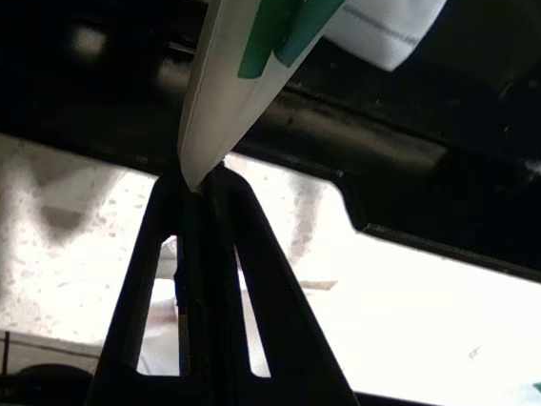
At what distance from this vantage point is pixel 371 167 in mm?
166

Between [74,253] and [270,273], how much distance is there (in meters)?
0.150

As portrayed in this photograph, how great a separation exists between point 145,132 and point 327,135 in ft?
0.172

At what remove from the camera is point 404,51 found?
154 mm

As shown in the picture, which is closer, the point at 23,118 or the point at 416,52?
the point at 23,118

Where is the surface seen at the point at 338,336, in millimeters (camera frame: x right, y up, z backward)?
(31, -64, -306)

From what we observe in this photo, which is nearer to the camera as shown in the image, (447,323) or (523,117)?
(523,117)

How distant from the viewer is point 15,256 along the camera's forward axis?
233 mm

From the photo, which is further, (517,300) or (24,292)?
(517,300)

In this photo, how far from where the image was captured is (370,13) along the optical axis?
0.146m

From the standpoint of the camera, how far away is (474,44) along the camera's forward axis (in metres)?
0.170

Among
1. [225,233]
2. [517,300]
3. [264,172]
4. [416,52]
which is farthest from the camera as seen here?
[517,300]

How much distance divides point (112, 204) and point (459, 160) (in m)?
0.113

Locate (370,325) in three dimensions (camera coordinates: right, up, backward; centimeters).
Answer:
(4.5, -5.7, -30.2)

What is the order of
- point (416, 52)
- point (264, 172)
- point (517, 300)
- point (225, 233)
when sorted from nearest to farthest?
point (225, 233) < point (416, 52) < point (264, 172) < point (517, 300)

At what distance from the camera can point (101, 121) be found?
12.8cm

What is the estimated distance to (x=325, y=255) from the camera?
25.9 centimetres

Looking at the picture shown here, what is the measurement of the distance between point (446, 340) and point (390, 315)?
0.131 ft

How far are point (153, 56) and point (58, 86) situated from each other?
28 mm

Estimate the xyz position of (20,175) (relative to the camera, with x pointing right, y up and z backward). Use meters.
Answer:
(-0.085, 0.010, -0.202)

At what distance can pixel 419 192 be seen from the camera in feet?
0.558

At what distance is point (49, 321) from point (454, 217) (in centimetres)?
18.3

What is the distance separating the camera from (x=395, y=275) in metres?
0.275
